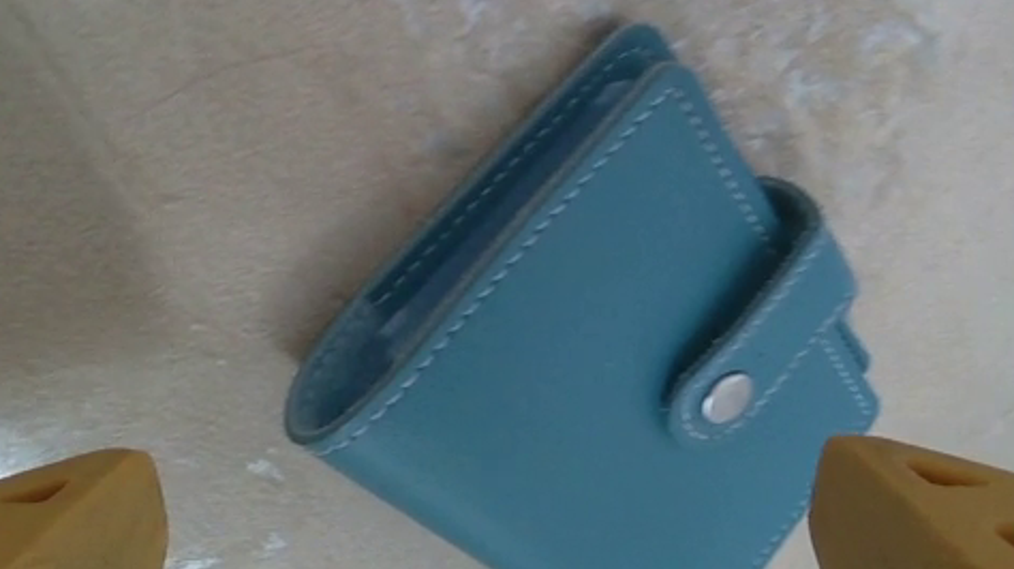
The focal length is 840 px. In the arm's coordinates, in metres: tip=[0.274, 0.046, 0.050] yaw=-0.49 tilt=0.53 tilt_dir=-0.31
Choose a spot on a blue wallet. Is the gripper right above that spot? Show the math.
Blue wallet: at (597, 377)
Spot straight below the gripper: (408, 393)
Offset right in the picture ≈ 0.032 m
Offset up in the picture ≈ -0.008 m
Picture right, in the arm's axes = (cos(yaw), sin(yaw)) = (cos(-0.49), sin(-0.49)) = (0.882, -0.471)
Picture up, in the arm's axes = (-sin(yaw), cos(yaw)) = (0.471, 0.882)
Move = offset right × picture right + offset up × picture up = 0.032 × (0.882, -0.471) + (-0.008) × (0.471, 0.882) = (0.024, -0.022) m
Target = tip + move = (0.274, 0.046) + (0.024, -0.022) = (0.298, 0.024) m
Distance to move = √(0.024² + (-0.022)²) = 0.033 m
Lined up (within 0.02 m)? 0.033 ≥ 0.02, so no
